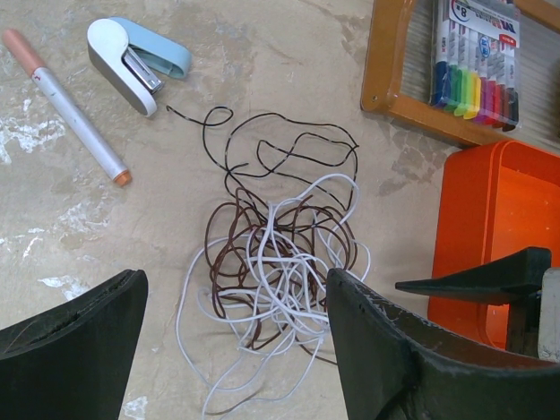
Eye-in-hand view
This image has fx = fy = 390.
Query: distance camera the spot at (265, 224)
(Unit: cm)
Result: about 31.3 cm
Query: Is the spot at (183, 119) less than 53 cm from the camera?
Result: yes
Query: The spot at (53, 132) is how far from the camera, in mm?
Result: about 254 mm
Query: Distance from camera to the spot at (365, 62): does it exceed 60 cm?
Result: no
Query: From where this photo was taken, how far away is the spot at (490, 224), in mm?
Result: about 337 mm
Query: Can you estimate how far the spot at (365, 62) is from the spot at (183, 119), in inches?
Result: about 7.2 in
